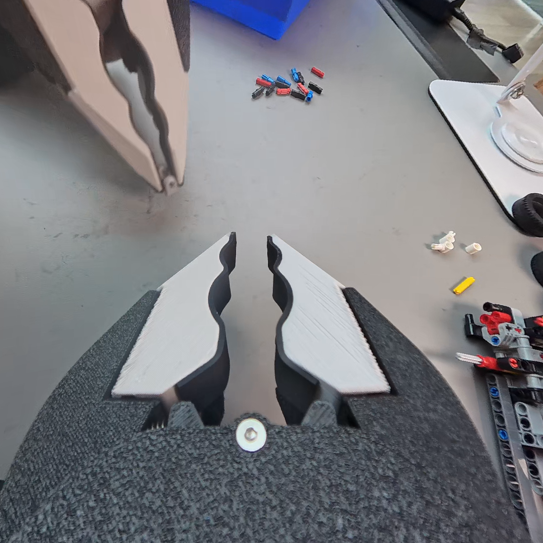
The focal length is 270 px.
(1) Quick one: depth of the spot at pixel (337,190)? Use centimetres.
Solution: 23.7 cm.
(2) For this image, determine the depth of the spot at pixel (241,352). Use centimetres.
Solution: 16.4 cm.
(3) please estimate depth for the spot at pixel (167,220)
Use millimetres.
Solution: 185 mm.
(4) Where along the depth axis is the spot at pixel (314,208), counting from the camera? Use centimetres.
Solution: 22.2 cm.
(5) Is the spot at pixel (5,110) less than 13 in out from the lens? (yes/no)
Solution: Yes.
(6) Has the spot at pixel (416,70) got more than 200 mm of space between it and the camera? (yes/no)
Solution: Yes.
